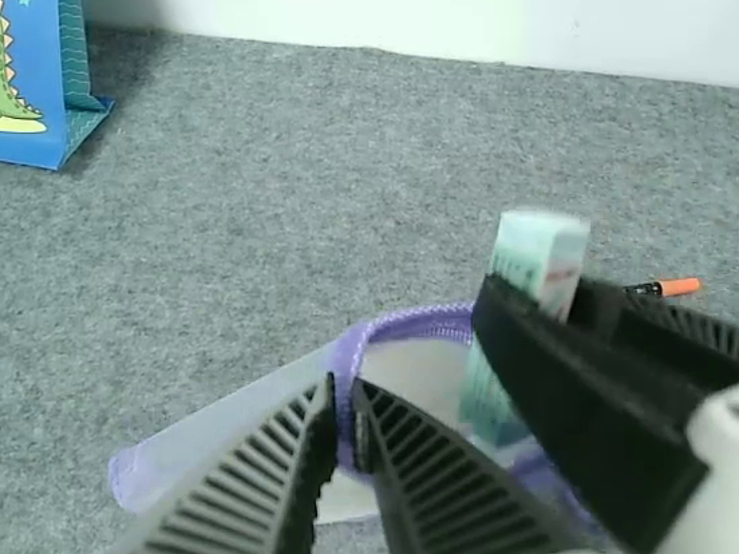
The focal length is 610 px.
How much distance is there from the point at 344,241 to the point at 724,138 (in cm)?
23.4

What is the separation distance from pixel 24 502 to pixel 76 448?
0.03 metres

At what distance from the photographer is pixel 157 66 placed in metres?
0.35

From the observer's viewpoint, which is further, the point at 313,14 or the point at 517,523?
the point at 313,14

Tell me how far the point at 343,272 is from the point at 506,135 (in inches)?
4.94

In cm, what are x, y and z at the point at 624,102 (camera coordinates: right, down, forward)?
(15.1, -10.3, 36.3)

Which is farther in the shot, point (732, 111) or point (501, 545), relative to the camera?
point (732, 111)

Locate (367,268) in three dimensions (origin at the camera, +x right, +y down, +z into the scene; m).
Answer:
(-0.001, -0.005, 0.321)

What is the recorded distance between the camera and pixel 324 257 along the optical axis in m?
0.32

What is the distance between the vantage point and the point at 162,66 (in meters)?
0.35

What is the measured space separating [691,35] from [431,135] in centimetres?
16.3

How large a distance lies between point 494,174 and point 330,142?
9.4 centimetres

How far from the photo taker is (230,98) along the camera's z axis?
1.140 feet

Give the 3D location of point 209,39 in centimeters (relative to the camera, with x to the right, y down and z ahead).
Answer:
(-9.3, -13.9, 36.0)

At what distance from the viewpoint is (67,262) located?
309 millimetres

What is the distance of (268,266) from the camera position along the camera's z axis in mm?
316

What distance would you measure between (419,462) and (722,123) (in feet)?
1.14

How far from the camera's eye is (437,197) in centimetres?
33.7

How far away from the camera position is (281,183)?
1.091 feet

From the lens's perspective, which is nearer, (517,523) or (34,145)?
(517,523)

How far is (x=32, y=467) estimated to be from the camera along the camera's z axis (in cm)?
27.3
